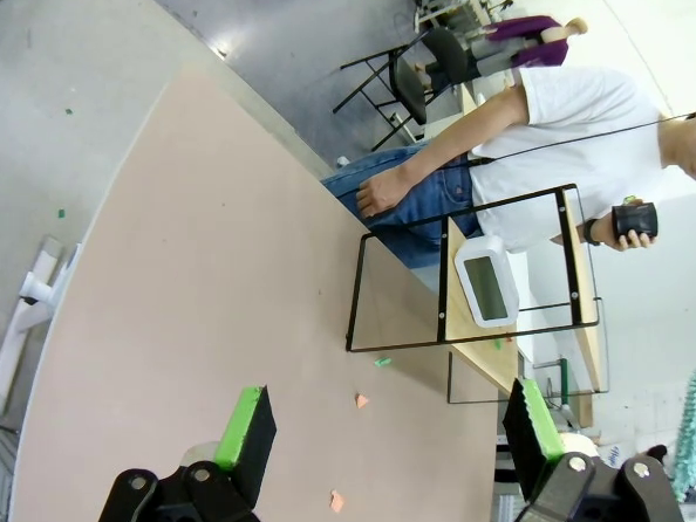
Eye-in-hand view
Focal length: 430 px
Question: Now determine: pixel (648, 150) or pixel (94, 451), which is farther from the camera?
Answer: Pixel (648, 150)

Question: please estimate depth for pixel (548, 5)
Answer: 3.29 m

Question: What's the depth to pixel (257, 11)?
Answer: 2.05 m

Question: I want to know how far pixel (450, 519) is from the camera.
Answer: 0.82 m

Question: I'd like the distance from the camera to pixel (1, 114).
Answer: 0.92 m

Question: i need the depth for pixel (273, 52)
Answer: 2.11 m

